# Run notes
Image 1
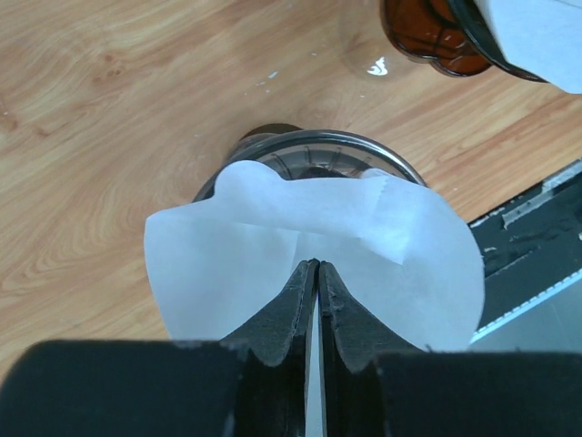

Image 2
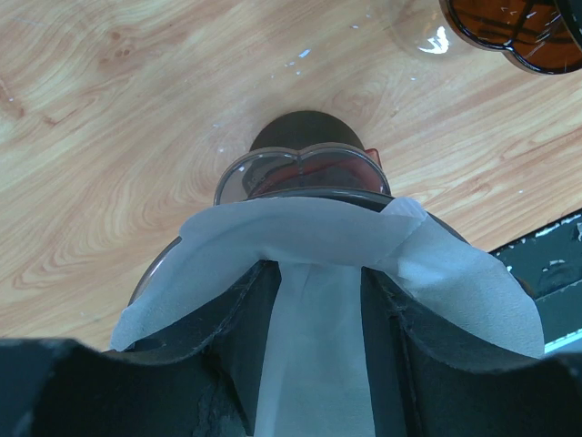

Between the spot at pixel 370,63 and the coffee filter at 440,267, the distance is 19.1cm.
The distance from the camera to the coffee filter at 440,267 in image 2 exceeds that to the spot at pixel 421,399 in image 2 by 6.5cm.
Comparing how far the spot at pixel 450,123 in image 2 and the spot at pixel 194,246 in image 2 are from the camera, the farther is the spot at pixel 450,123 in image 2.
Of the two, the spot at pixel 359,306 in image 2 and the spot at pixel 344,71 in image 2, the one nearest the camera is the spot at pixel 359,306 in image 2.
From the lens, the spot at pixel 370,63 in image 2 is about 27.1cm away.
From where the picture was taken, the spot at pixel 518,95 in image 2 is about 27.7cm away.
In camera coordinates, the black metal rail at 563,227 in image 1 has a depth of 39.5cm.
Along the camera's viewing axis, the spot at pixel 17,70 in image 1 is 30.5cm out.
